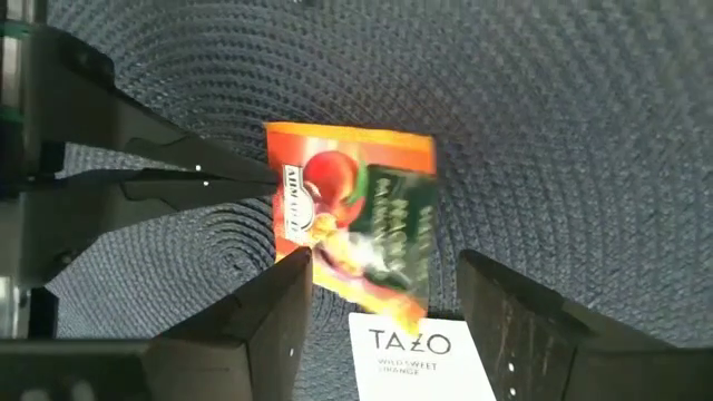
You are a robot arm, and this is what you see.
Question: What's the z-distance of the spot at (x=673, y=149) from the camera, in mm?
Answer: 105 mm or so.

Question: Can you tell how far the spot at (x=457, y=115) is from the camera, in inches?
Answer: About 4.7 in.

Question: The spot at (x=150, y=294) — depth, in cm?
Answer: It's about 20.2 cm away.

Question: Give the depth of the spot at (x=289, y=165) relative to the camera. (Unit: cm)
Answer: 14.0 cm or so.

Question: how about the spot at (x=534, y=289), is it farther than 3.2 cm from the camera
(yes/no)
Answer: Yes

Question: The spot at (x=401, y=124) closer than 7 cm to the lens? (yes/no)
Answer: No

